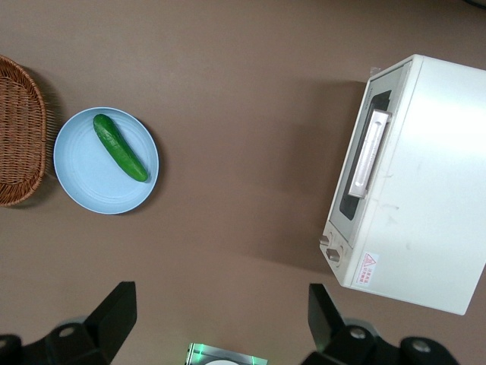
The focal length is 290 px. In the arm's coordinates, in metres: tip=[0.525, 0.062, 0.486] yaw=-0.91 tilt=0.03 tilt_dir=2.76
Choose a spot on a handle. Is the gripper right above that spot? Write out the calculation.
Handle: pixel (380, 117)
Going straight down, the gripper lands at: (248, 175)
Gap right in the image ≈ 0.202 m
Gap up in the image ≈ 0.104 m
Image right, in the arm's axes = (cos(yaw), sin(yaw)) = (cos(-0.91), sin(-0.91)) = (0.614, -0.790)
Image up, in the arm's axes = (-sin(yaw), cos(yaw)) = (0.790, 0.614)
Move = gap right · image right + gap up · image up = 0.202 · (0.614, -0.790) + 0.104 · (0.790, 0.614) = (0.206, -0.096) m
Goal = tip + move = (0.525, 0.062) + (0.206, -0.096) = (0.731, -0.034) m
Distance to move = √(0.206² + (-0.096)²) = 0.227 m
Lined up (within 0.02 m)? 0.227 ≥ 0.02, so no
